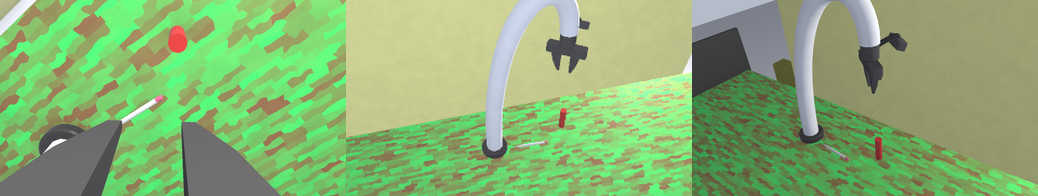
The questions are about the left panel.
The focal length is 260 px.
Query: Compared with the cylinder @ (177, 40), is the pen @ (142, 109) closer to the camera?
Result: nope
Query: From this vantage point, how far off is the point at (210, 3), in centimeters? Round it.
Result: ~36 cm
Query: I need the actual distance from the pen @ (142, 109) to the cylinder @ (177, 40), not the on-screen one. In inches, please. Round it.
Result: ~6 in
